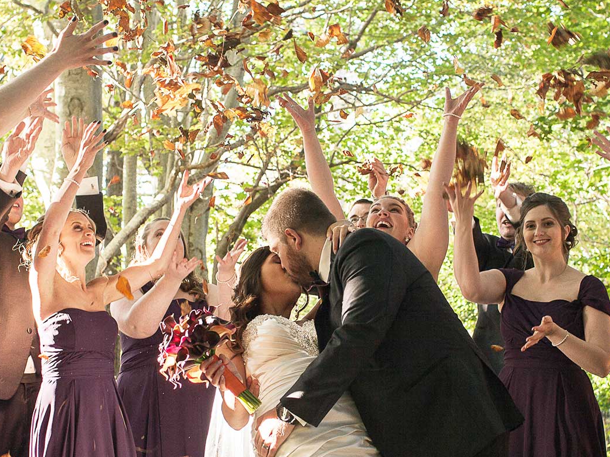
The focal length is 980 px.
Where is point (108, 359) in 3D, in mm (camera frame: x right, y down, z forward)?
(-973, 650, 4876)

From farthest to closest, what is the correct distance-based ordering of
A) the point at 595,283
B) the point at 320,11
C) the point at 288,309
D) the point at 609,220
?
the point at 609,220
the point at 320,11
the point at 595,283
the point at 288,309

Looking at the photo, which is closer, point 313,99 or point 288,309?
point 288,309

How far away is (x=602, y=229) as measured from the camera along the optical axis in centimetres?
2230

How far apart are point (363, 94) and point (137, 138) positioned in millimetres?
4603

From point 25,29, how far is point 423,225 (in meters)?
10.7

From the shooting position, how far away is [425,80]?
15074mm

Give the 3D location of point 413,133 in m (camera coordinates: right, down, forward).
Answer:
(1.95, -1.71, 17.53)

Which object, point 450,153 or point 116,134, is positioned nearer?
point 450,153

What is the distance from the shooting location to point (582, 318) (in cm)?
508

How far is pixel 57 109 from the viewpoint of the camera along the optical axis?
9.83 m

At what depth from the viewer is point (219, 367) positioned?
388 cm

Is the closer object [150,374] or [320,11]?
[150,374]

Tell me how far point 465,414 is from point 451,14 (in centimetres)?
1178

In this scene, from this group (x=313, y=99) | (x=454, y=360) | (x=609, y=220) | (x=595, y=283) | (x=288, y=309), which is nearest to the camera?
(x=454, y=360)

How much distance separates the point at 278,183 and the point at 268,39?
410cm

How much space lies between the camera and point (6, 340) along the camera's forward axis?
5.48 metres

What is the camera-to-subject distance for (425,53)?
49.7 ft

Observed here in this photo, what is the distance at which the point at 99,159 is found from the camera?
31.6 ft

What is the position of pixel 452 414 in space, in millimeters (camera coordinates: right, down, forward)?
(532, 673, 3494)

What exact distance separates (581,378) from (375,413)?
184 centimetres

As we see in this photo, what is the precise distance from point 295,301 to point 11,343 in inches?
79.2

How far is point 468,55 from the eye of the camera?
15.1 meters
